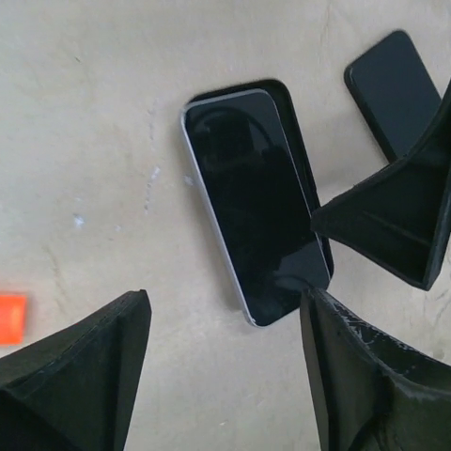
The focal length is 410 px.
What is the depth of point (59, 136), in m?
0.230
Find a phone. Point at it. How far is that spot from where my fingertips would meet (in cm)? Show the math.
Where the fingertips would meet: at (226, 297), depth ≈ 14.8 cm
Phone: at (256, 202), depth ≈ 27.0 cm
Ahead = object depth - fingertip depth = 27.0 - 14.8 = 12.2 cm
Right of the fingertips ≈ 1.4 cm
Down from the fingertips ≈ -4.3 cm
Straight-line distance = √(ahead² + right² + down²) = √(12.2² + 1.4² + (-4.3)²) = 13.0 cm
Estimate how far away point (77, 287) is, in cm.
23.8
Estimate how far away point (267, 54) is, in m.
0.277
